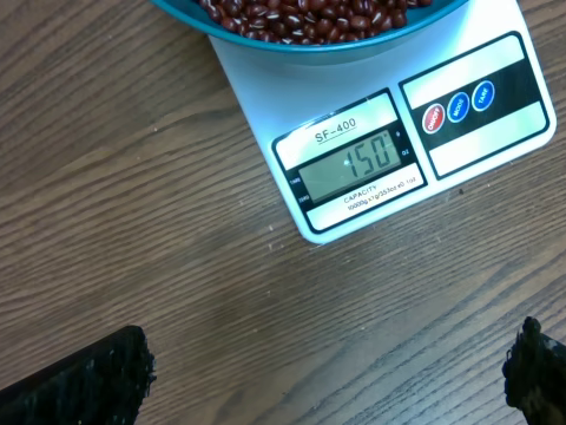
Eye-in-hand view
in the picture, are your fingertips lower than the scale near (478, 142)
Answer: Yes.
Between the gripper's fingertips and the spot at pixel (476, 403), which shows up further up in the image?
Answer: In the image, the gripper's fingertips appear further up.
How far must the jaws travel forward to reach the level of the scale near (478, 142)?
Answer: Looks like 132 mm.
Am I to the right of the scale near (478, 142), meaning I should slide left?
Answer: no
